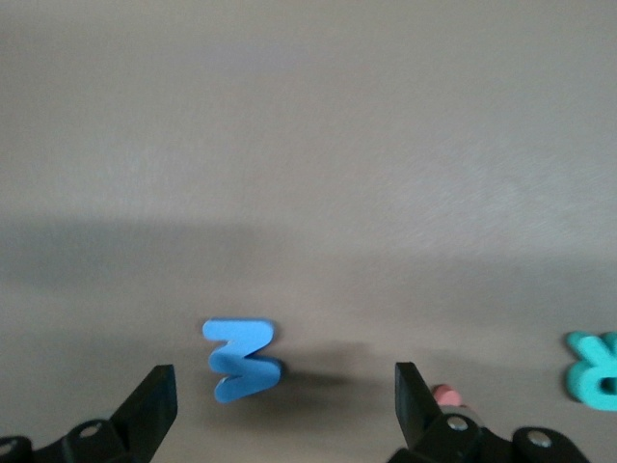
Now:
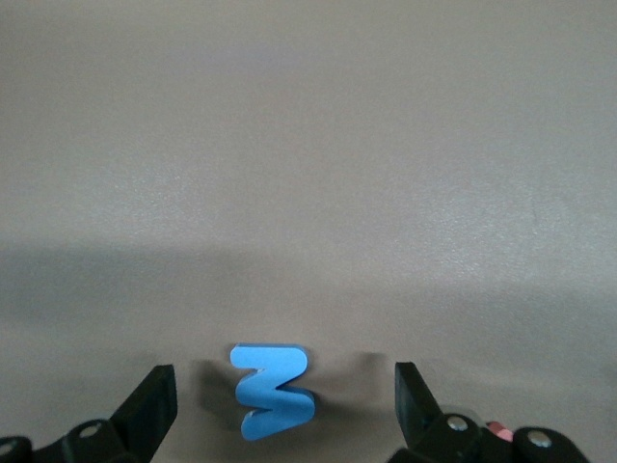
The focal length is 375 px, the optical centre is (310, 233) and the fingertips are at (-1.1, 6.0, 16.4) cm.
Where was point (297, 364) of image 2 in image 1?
[263, 336]
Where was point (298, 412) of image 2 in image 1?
[265, 379]
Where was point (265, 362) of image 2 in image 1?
[234, 334]
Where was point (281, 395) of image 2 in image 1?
[250, 364]
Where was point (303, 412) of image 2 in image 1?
[269, 378]
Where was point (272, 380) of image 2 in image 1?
[241, 350]
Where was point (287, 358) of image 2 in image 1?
[254, 331]
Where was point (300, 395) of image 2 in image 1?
[267, 364]
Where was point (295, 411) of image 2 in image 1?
[262, 378]
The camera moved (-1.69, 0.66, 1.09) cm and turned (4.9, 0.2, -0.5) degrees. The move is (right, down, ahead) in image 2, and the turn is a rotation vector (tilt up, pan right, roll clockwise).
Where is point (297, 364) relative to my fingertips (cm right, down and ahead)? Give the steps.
Match in image 1: (263, 336)
Lens distortion: small
Without the rotation = (263, 336) rotated by (-4.9, -0.2, 0.5) degrees = (259, 371)
Shift in x = 259 - 297 = -38 px
Pixels from centre = 259 - 310 = -51 px
Depth = (focal length * move right - pixels from centre * move ahead) / shift = (375 * (-1.69) - (-51) * 1.09) / (-38) = (-633.75 - (-55.59)) / (-38) = -578.16 / (-38) = 15.2 cm
Right of the camera = (x - centre x) * depth / focal length = (297 - 310) * 15.2 / 375 = -0.5 cm
Down from the camera = (y - centre y) * depth / focal length = (364 - 233) * 15.2 / 375 = 5.3 cm
Offset = (right, down, depth) - fingertips = (-0.5, 5.3, 15.2) - (-1.1, 6.0, 16.4) = (0.6, -0.7, -1.2) cm
Between the fingers? yes
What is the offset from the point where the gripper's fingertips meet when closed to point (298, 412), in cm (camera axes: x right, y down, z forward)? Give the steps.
Match in image 1: (265, 379)
Lens distortion: small
Without the rotation = (265, 379) rotated by (-4.9, -0.2, 0.5) degrees = (260, 417)
Shift in x = 260 - 298 = -38 px
Pixels from centre = 260 - 310 = -50 px
Depth = (focal length * move right - pixels from centre * move ahead) / shift = (375 * (-1.69) - (-50) * 1.09) / (-38) = (-633.75 - (-54.5)) / (-38) = -579.25 / (-38) = 15.2 cm
Right of the camera = (x - centre x) * depth / focal length = (298 - 310) * 15.2 / 375 = -0.5 cm
Down from the camera = (y - centre y) * depth / focal length = (412 - 233) * 15.2 / 375 = 7.3 cm
Offset = (right, down, depth) - fingertips = (-0.5, 7.3, 15.2) - (-1.1, 6.0, 16.4) = (0.6, 1.3, -1.2) cm
Between the fingers? maybe
